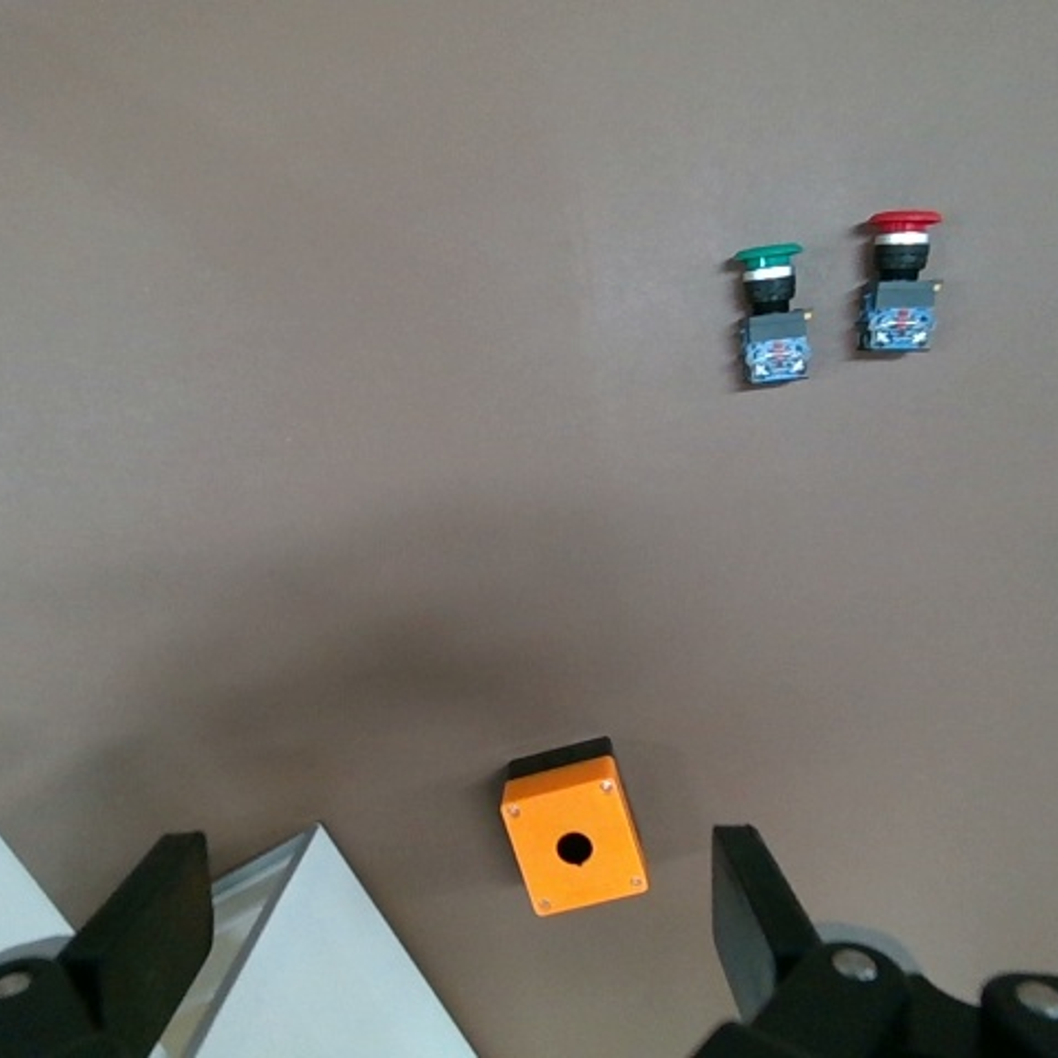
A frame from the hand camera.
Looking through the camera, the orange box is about 0.52 metres away.
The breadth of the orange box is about 0.07 metres.
